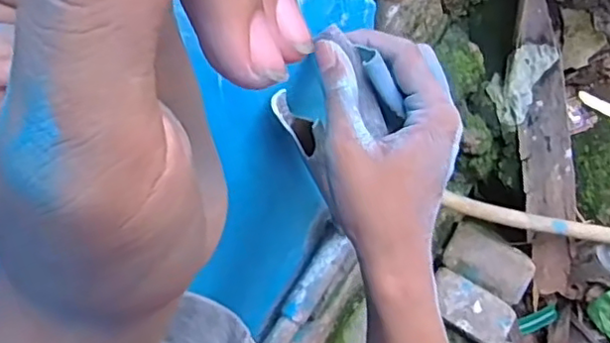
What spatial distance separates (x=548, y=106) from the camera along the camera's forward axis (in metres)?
0.706

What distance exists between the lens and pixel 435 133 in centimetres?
31.6

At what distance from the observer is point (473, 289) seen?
0.691 meters

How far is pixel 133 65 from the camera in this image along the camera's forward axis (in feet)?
0.295

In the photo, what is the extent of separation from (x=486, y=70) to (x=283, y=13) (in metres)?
0.660

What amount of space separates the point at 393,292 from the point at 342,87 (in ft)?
0.365

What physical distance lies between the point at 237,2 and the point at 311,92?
0.864ft

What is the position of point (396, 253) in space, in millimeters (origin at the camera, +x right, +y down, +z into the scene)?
(48, 42, 315)

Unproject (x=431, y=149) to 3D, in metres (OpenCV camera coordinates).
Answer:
(0.067, -0.012, 0.316)

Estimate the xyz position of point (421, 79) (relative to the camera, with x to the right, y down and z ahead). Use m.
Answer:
(0.063, -0.050, 0.323)

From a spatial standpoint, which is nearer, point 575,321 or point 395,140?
point 395,140

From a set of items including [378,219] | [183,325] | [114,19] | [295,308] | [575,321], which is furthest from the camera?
[575,321]

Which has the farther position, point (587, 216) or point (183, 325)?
point (587, 216)

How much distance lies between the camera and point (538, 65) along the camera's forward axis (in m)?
0.714

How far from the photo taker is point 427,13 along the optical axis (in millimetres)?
653

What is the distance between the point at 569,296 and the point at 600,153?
209 millimetres

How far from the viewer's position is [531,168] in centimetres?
71.5

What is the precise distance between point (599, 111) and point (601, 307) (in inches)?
9.74

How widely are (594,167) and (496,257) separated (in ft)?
0.529

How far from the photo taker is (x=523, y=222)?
0.673 m

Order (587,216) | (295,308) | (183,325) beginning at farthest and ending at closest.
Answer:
(587,216)
(295,308)
(183,325)

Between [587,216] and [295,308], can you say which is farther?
[587,216]

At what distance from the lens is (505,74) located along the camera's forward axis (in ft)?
2.376
